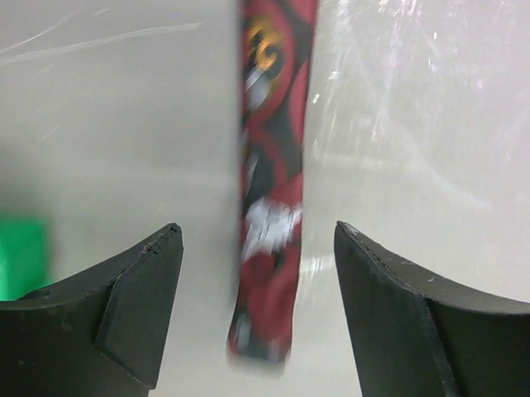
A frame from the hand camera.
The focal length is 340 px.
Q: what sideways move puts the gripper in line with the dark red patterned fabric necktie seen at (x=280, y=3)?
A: right by 1.2 cm
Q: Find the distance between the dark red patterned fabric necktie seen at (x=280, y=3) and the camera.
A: 18.1 cm
